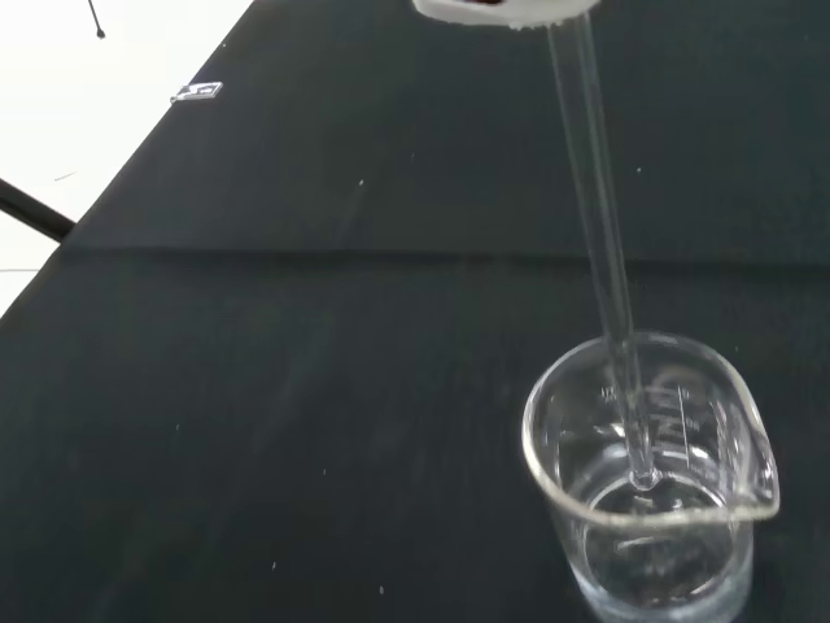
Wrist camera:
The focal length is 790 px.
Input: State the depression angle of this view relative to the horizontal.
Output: 45 degrees.
